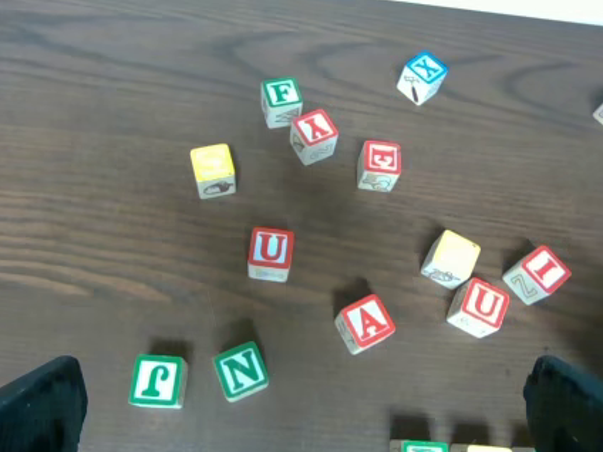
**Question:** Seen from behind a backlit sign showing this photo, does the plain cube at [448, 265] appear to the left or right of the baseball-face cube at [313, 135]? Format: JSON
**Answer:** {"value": "left"}

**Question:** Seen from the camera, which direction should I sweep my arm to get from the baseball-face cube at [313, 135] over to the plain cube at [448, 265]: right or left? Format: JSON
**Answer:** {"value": "right"}

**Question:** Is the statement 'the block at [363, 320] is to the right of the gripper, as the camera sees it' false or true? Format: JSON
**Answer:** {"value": "true"}

